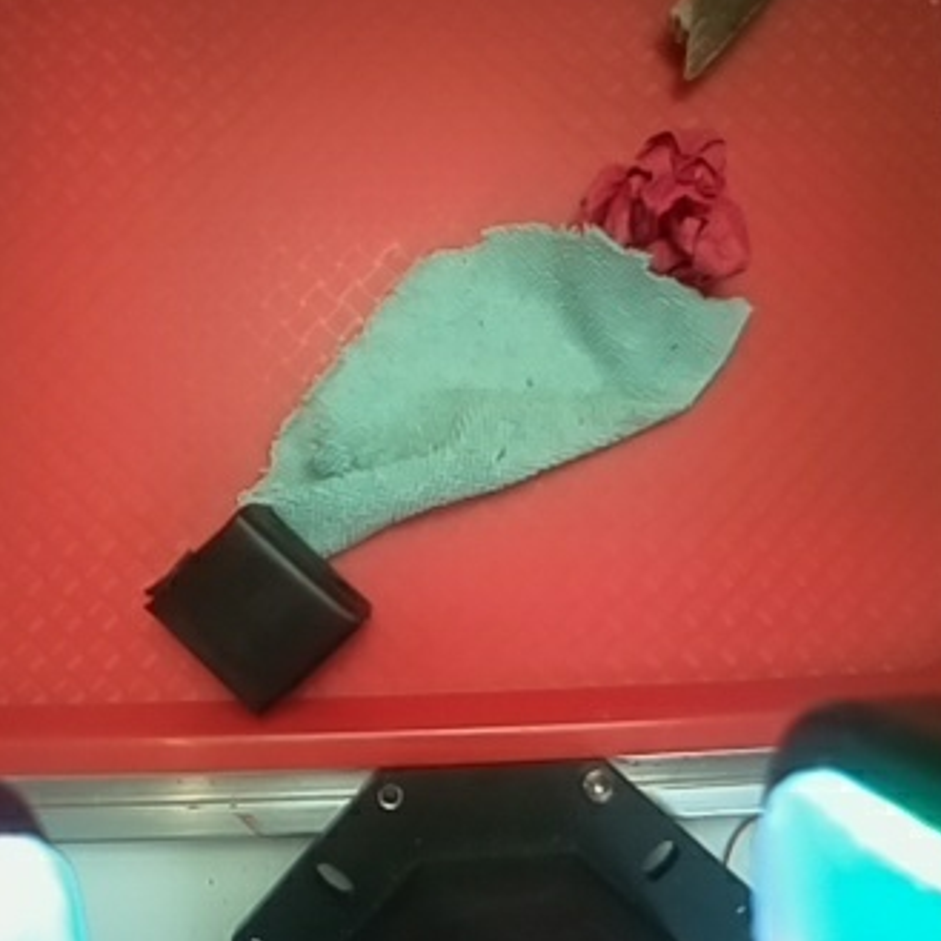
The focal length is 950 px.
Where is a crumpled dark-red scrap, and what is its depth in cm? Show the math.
Location: (676, 204)
Edge pixels: (618, 166), (747, 239)
Apparent size = √((747 - 618)² + (239 - 166)²) = 148 px
Physical size ≈ 4.5 cm
Distance = focal length × physical size / apparent size = 950 × 4.5 / 148 = 28.9 cm
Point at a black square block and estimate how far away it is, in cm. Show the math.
Location: (255, 607)
Edge pixels: (197, 546), (319, 668)
Apparent size = √((319 - 197)² + (668 - 546)²) = 173 px
Physical size ≈ 5.0 cm
Distance = focal length × physical size / apparent size = 950 × 5.0 / 173 = 27.5 cm
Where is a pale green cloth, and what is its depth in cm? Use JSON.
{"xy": [490, 390], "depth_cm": 29.3}
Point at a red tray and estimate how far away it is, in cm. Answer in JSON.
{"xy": [419, 730], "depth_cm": 27.8}
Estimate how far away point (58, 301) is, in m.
0.294
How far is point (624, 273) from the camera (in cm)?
28.3
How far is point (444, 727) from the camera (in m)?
0.279
